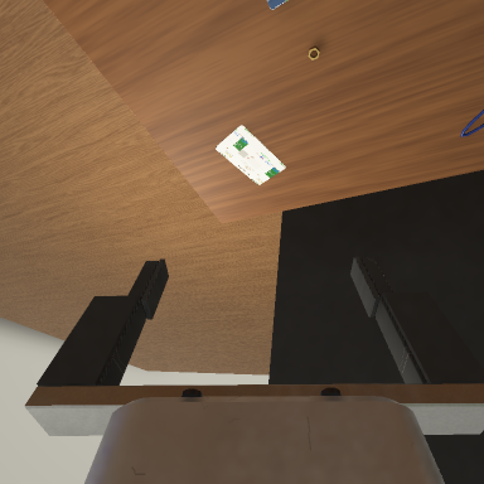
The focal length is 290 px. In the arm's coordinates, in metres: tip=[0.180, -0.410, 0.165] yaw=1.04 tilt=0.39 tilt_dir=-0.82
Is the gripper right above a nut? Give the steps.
Nut: at (311, 49)
Spot straight below the gripper: (287, 39)
Offset right in the picture ≈ 0.025 m
Offset up in the picture ≈ -0.006 m
Picture right, in the arm's axes = (cos(yaw), sin(yaw)) = (cos(1.04), sin(1.04)) = (0.506, 0.862)
Picture up, in the arm's axes = (-sin(yaw), cos(yaw)) = (-0.862, 0.506)
Move = offset right × picture right + offset up × picture up = 0.025 × (0.506, 0.862) + (-0.006) × (-0.862, 0.506) = (0.018, 0.019) m
Goal = tip + move = (0.180, -0.410) + (0.018, 0.019) = (0.198, -0.391) m
Length of the move = √(0.018² + 0.019²) = 0.026 m
Lined up (within 0.02 m)? 0.026 ≥ 0.02, so no
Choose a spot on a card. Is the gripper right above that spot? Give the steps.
Card: at (250, 155)
Spot straight below the gripper: (287, 39)
Offset right in the picture ≈ -0.040 m
Offset up in the picture ≈ -0.137 m
Picture right, in the arm's axes = (cos(yaw), sin(yaw)) = (cos(1.04), sin(1.04)) = (0.506, 0.862)
Picture up, in the arm's axes = (-sin(yaw), cos(yaw)) = (-0.862, 0.506)
Move = offset right × picture right + offset up × picture up = -0.040 × (0.506, 0.862) + (-0.137) × (-0.862, 0.506) = (0.098, -0.104) m
Goal = tip + move = (0.180, -0.410) + (0.098, -0.104) = (0.278, -0.514) m
Length of the move = √(0.098² + (-0.104)²) = 0.143 m
Lined up (within 0.02 m)? 0.143 ≥ 0.02, so no
